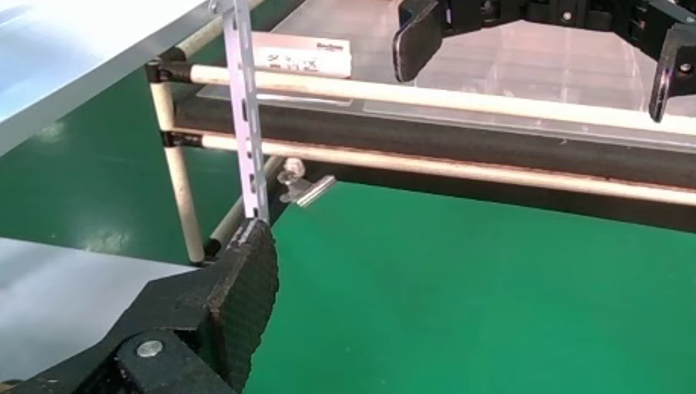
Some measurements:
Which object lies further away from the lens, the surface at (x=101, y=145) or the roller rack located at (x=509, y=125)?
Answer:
surface at (x=101, y=145)
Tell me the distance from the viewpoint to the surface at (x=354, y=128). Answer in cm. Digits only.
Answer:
109.4
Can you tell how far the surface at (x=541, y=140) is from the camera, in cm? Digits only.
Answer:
100.1
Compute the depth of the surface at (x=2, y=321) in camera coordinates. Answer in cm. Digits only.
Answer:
87.9
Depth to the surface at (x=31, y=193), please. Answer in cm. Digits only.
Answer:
238.6
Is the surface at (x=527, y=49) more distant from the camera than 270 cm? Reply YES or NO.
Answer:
NO
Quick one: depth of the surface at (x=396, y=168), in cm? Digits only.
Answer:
108.4
